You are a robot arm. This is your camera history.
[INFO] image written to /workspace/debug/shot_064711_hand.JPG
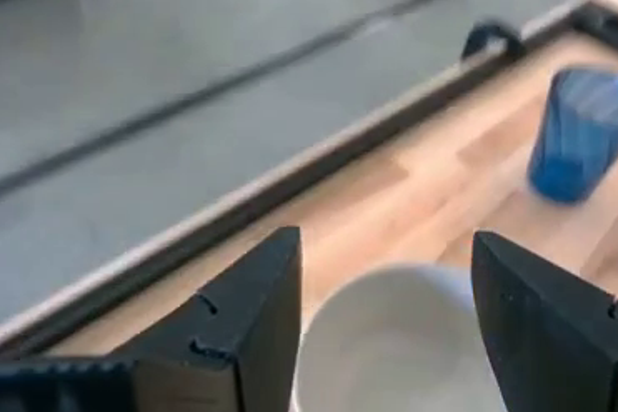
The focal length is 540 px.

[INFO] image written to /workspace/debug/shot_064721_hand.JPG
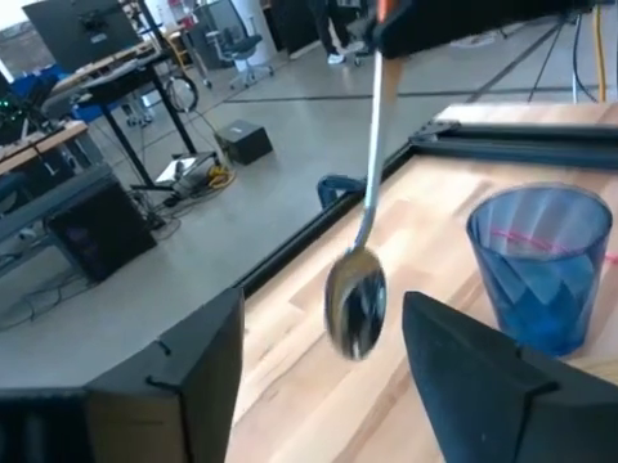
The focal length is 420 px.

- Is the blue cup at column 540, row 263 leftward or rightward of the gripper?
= right
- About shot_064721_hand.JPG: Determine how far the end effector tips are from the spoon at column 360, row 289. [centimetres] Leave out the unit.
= 5.6
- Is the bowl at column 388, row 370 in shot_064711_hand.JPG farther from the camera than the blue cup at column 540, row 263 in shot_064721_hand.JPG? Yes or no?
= yes
